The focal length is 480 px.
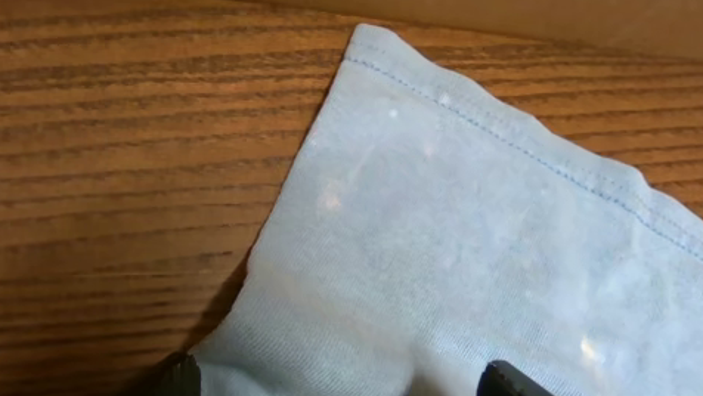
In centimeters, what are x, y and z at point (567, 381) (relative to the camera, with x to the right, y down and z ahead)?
(6.3, 5.3, 13.8)

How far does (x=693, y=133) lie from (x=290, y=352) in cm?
18.6

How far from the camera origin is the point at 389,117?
0.498 feet

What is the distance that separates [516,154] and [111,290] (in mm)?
129

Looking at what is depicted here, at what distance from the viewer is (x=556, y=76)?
0.184 m

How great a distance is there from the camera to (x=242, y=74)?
0.143m

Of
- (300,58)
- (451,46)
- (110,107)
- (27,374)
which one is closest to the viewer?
(27,374)

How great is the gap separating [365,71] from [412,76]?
0.054 ft

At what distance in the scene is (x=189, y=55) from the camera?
14.0cm

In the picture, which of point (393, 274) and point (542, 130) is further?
point (542, 130)

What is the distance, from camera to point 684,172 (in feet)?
0.613

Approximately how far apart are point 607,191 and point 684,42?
0.263 feet

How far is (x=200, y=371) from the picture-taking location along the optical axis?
3.89 inches

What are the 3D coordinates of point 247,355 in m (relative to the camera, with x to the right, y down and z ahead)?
(-0.025, 0.037, 0.113)

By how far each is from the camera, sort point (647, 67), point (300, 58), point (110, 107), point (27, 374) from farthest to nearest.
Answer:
point (647, 67)
point (300, 58)
point (110, 107)
point (27, 374)

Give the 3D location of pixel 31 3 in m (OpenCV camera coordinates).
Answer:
(-0.088, -0.053, 0.130)

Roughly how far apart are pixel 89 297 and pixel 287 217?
0.051 metres

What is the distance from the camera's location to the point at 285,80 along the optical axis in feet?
0.482

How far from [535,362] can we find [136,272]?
0.364 feet

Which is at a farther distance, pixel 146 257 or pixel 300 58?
pixel 300 58

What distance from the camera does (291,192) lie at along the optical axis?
0.437ft

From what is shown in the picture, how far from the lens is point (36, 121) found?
0.392ft

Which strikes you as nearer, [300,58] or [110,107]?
[110,107]
